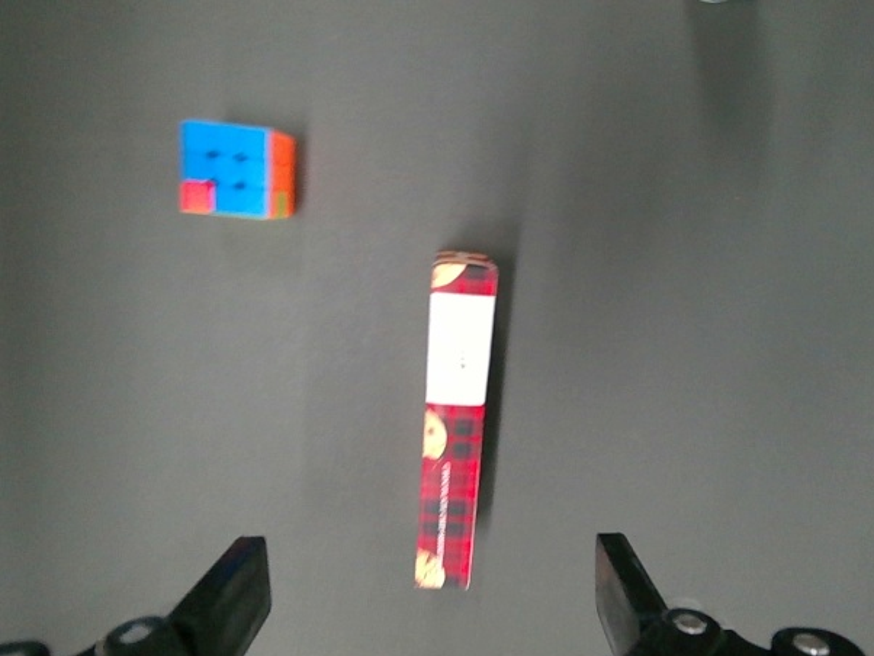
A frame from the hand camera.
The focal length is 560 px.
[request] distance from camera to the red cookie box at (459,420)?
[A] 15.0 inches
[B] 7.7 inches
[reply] [A] 15.0 inches
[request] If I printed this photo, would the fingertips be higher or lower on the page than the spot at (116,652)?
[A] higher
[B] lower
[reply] [A] higher
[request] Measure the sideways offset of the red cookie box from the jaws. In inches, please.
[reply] Right 0.3 inches.
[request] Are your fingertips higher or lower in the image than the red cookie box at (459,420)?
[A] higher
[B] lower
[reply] [B] lower
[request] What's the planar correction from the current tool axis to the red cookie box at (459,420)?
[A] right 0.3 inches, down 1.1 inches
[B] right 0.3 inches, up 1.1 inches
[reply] [A] right 0.3 inches, down 1.1 inches
